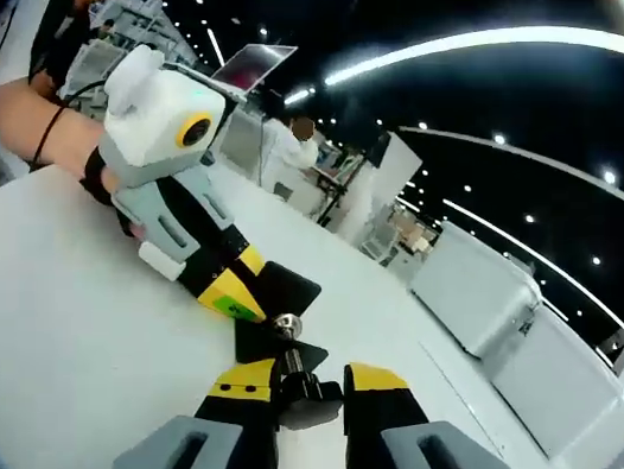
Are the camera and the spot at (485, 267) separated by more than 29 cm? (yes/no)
Yes
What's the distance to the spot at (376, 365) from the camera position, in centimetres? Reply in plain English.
The scene depth at the spot at (376, 365) is 24.0 cm.
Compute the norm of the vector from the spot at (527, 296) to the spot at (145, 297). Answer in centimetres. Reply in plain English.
The direct distance between the spot at (527, 296) and the spot at (145, 297) works out to 77.9 cm.
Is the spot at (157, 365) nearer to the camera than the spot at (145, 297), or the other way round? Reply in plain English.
In the depth comparison of the spot at (145, 297) and the spot at (157, 365), the closer one is the spot at (157, 365).
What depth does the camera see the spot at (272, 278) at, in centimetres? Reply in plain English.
In camera coordinates, the spot at (272, 278) has a depth of 17.6 cm.
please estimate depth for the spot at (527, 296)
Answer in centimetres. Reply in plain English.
From where the picture was taken, the spot at (527, 296) is about 47.7 cm away.
